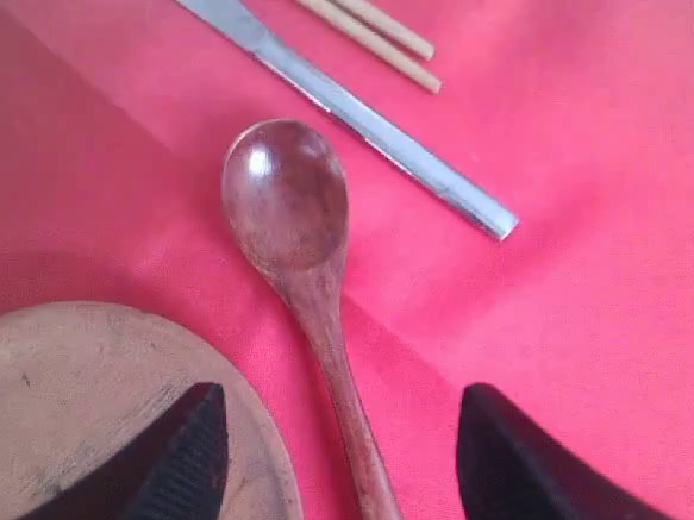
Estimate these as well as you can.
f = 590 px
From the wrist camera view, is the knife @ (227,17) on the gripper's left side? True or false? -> true
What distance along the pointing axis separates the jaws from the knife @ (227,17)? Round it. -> Estimated 5 in.
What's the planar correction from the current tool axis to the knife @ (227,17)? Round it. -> It's 2 in to the left and 3 in up.
